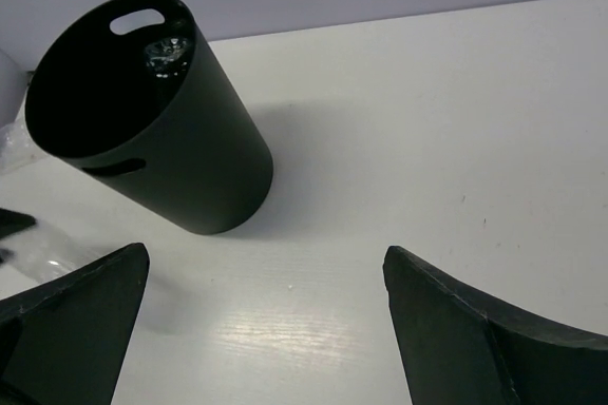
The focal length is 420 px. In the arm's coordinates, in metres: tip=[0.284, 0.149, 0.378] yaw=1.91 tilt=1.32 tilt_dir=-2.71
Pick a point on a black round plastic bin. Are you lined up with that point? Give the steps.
Black round plastic bin: pixel (139, 108)
Going straight down, the gripper lands at: (382, 349)
Gap right in the image ≈ -0.263 m
Gap up in the image ≈ 0.288 m
Image right, in the arm's axes = (cos(yaw), sin(yaw)) = (cos(1.91), sin(1.91)) = (-0.333, 0.943)
Image up, in the arm's axes = (-sin(yaw), cos(yaw)) = (-0.943, -0.333)
Move = gap right × image right + gap up × image up = -0.263 × (-0.333, 0.943) + 0.288 × (-0.943, -0.333) = (-0.184, -0.344) m
Goal = tip + move = (0.284, 0.149) + (-0.184, -0.344) = (0.100, -0.195) m
Length of the move = √((-0.184)² + (-0.344)²) = 0.390 m
Lined up (within 0.02 m)? 0.390 ≥ 0.02, so no
